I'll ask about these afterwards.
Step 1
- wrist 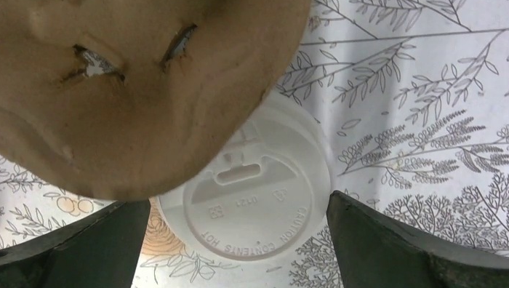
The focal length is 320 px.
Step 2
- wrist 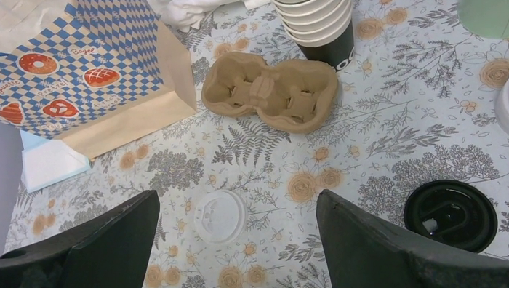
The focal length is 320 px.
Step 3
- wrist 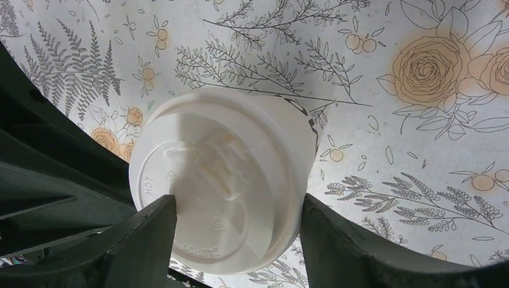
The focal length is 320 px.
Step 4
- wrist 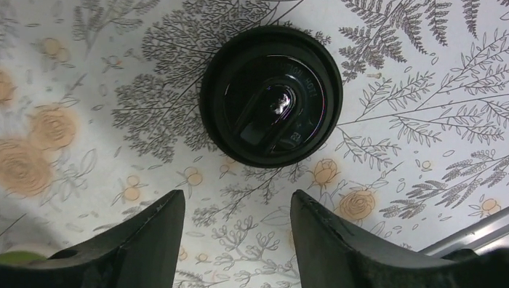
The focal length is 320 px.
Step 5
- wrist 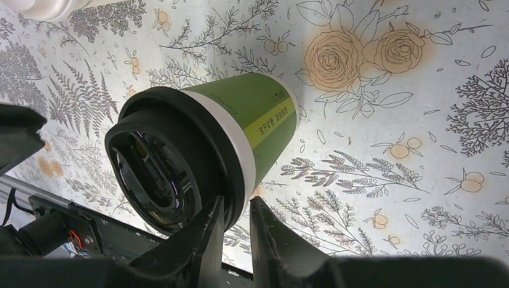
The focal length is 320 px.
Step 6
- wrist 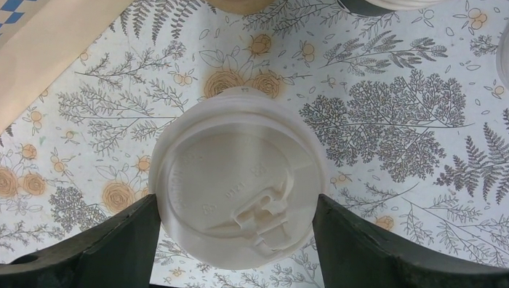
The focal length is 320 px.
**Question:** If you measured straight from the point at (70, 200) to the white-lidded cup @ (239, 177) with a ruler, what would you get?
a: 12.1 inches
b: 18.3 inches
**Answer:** a

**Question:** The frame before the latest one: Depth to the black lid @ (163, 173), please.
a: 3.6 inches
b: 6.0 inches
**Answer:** b

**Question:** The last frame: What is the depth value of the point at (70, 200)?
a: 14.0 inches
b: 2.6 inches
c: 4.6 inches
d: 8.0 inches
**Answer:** a

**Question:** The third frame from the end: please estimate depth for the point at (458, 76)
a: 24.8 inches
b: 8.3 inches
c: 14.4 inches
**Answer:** b

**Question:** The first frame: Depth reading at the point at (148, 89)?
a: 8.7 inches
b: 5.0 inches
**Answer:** b

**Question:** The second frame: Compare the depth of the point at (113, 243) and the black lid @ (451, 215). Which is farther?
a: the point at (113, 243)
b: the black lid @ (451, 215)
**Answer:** b

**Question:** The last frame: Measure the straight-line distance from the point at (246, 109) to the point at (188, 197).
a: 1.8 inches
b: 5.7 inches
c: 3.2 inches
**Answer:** a

